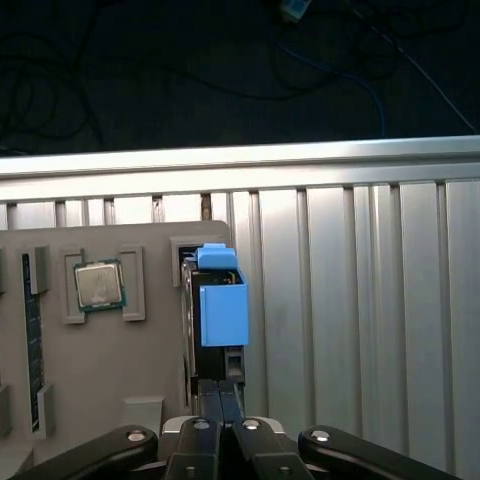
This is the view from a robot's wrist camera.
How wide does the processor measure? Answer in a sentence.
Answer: The processor measures 1.5 inches across.
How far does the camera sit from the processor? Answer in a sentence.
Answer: The distance from the camera to the processor comes out to 12.0 inches.
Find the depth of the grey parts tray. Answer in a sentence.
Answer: From the viewpoint of this photo, the grey parts tray is 12.6 inches away.
